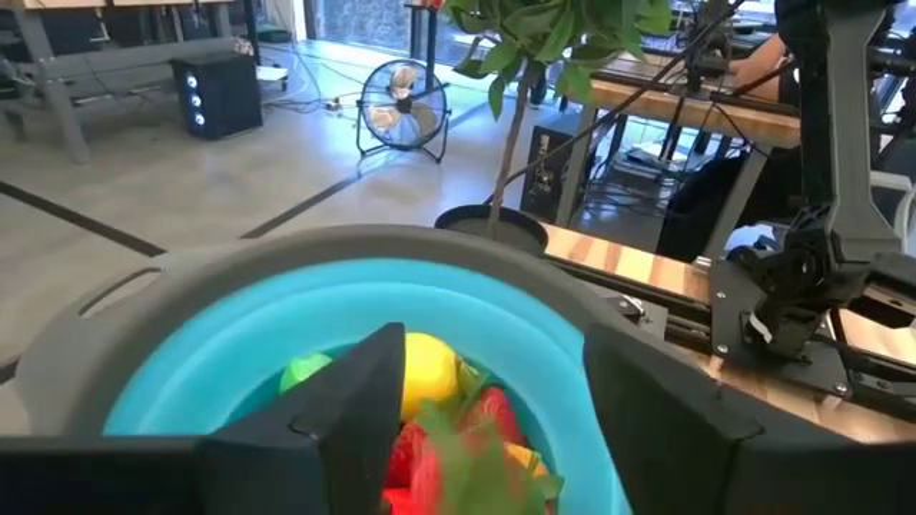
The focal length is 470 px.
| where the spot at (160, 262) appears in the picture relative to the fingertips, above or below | above |
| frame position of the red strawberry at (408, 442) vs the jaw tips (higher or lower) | lower |
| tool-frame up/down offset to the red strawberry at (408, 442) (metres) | down by 0.07 |
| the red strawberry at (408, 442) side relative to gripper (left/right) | left |
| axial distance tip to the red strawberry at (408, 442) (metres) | 0.05 |
